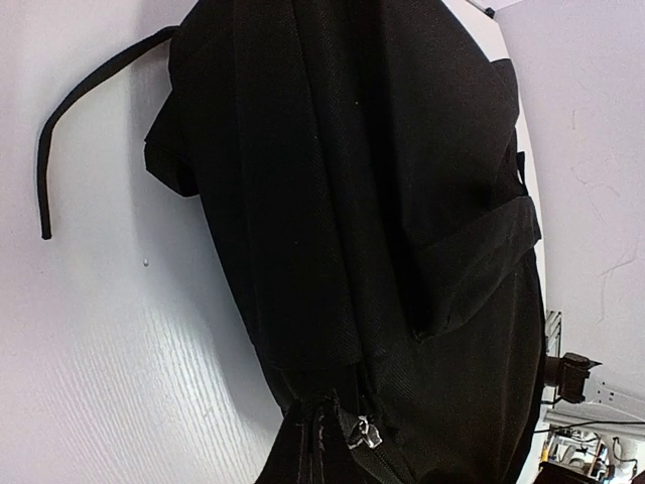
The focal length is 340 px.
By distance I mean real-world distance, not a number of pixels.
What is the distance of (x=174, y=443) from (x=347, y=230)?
0.20m

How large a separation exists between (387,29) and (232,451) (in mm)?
297

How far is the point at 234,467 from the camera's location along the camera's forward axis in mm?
229

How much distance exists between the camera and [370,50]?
137 millimetres

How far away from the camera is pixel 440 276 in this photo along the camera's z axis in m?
0.14

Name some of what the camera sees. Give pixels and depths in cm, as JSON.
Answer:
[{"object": "loose strap", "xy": [46, 132], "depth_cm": 16.4}]

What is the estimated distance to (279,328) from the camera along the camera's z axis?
0.443 ft

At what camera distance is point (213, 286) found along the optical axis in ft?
0.76

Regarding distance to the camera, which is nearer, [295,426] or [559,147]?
[295,426]

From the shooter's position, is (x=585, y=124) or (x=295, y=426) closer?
(x=295, y=426)

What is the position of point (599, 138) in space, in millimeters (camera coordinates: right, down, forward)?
(604, -206, 533)

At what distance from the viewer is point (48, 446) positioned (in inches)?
5.94

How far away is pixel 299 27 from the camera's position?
12.6cm

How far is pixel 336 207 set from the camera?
0.440 feet

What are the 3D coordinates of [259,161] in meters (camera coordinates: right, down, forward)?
(-0.022, -0.029, 0.133)

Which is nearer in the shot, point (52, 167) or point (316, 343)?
point (316, 343)

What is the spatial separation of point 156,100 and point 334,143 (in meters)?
0.15
